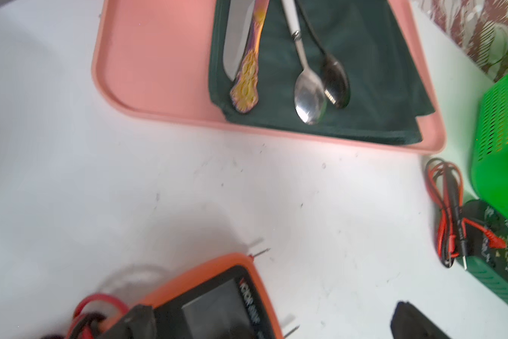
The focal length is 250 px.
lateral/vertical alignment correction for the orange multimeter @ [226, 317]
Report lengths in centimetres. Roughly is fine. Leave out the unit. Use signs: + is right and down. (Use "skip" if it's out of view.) -3, +4
